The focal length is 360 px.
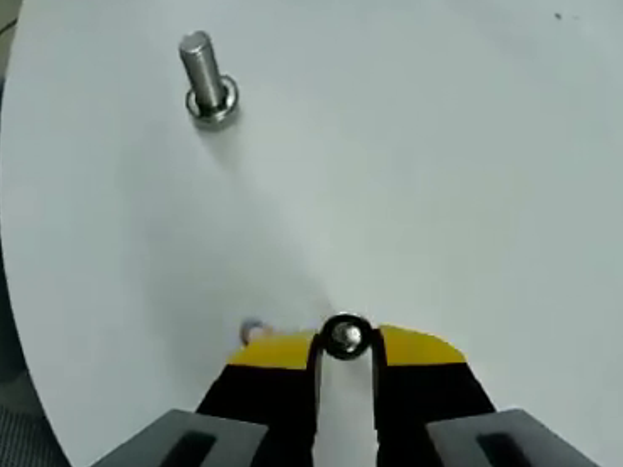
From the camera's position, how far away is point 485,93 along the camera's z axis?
0.241 m

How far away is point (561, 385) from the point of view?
176mm

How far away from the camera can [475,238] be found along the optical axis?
8.13 inches

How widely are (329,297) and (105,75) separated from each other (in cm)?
25.5

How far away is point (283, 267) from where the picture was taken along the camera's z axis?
20.2 cm

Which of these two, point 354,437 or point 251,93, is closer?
point 354,437

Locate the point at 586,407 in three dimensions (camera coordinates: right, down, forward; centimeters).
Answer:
(18.1, 13.1, 16.9)

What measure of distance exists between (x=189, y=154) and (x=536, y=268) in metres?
0.241

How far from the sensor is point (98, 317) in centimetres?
19.0

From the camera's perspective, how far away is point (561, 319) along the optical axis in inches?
7.45

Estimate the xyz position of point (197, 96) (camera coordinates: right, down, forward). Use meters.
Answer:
(-0.074, -0.085, 0.208)

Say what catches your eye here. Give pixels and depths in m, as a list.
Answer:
- loose washer [253,329]: 0.192 m
- large stud [204,78]: 0.191 m
- held washer [346,338]: 0.121 m

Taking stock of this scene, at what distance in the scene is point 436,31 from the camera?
261mm

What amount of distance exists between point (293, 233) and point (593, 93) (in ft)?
1.030

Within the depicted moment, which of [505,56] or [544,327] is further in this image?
[505,56]

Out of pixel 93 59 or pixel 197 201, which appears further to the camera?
pixel 93 59

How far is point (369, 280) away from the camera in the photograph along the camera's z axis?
0.200m

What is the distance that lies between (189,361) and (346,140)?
0.551 feet
